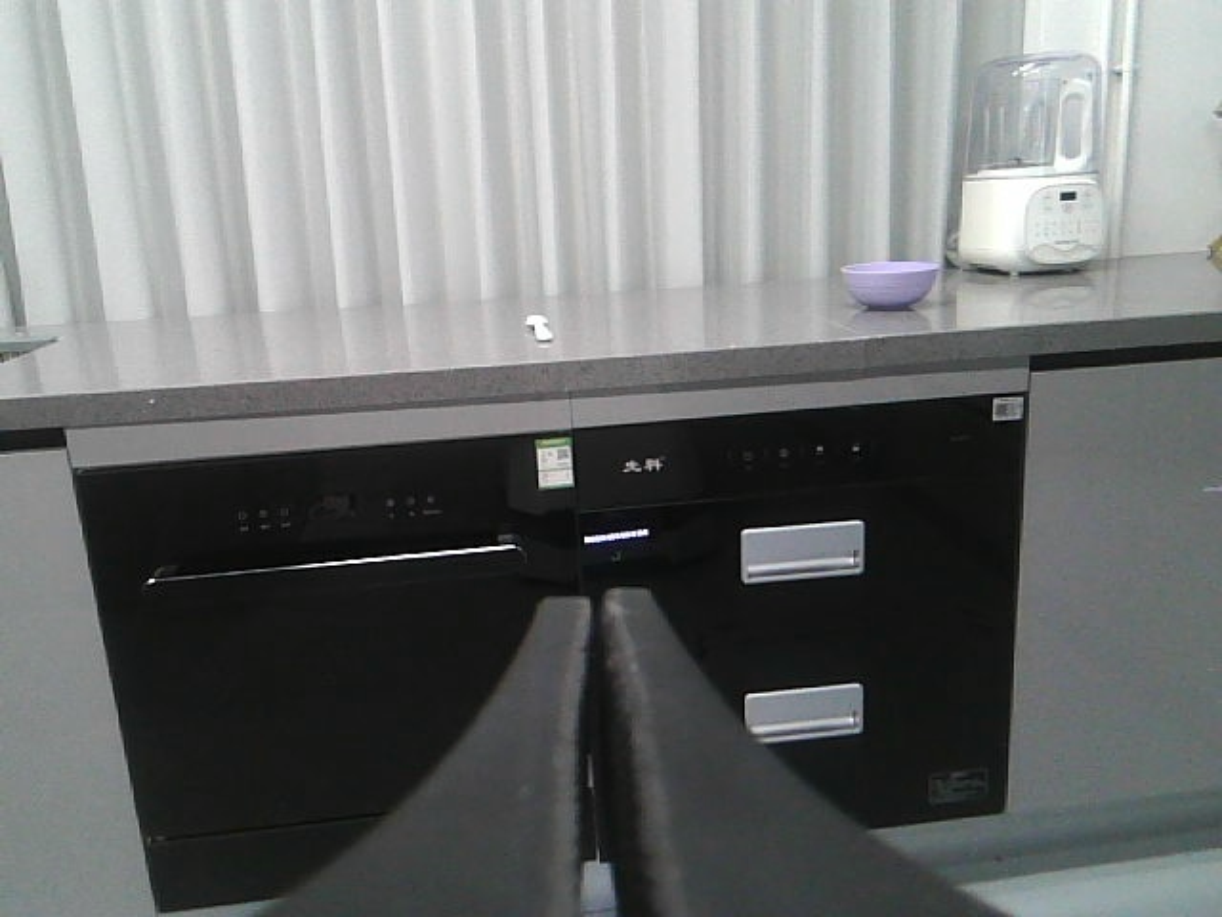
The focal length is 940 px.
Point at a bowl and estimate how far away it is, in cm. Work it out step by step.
Pixel: (890, 283)
Opposite edges: (846, 285), (932, 285)
Span in pixels = 932 - 846 = 86 px
Physical span: about 11.8 cm
Depth = focal length * physical span / span in pixels = 940 * 11.8 / 86 = 129.0 cm
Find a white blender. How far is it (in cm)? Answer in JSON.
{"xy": [1032, 163], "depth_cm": 157.7}
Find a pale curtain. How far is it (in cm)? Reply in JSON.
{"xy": [478, 144], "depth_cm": 164.5}
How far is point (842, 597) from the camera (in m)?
1.25
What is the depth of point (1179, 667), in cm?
133.9
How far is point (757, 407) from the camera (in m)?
1.18
